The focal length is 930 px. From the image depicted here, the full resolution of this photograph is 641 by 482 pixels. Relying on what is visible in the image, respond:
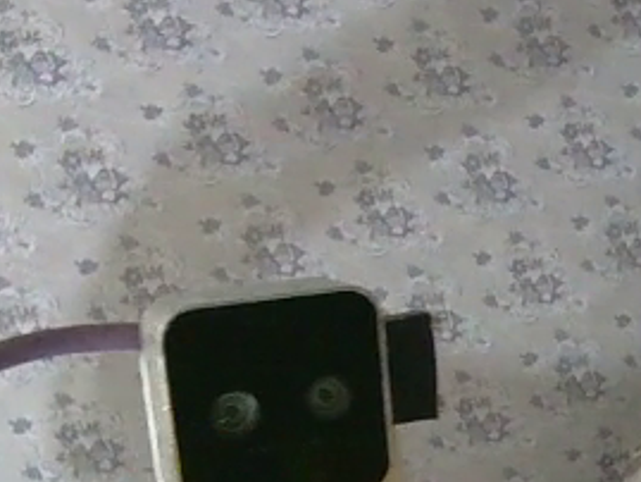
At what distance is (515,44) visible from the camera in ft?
2.403

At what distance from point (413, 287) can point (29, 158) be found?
27.8 cm

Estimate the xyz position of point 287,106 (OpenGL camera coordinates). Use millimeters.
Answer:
(-21, 96, -705)

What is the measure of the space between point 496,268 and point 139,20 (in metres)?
0.310

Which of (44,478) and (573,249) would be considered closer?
(44,478)

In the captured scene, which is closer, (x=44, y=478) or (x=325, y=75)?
(x=44, y=478)

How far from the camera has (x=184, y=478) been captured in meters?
0.173

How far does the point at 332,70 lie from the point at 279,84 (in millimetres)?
40

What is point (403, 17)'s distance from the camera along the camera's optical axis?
0.721 meters

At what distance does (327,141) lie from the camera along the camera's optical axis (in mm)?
707

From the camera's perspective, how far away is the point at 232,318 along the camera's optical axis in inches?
6.89

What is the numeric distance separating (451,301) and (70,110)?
298 millimetres

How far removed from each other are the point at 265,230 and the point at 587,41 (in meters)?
0.297

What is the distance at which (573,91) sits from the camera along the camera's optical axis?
737 millimetres

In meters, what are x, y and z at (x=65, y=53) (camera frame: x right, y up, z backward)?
(-0.168, 0.124, -0.687)

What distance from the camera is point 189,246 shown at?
68.7 centimetres

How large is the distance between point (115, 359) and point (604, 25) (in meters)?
0.454

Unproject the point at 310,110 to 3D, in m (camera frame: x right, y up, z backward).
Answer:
(-0.004, 0.093, -0.707)

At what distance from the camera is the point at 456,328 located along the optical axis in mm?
709

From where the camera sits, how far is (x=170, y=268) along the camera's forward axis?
685mm
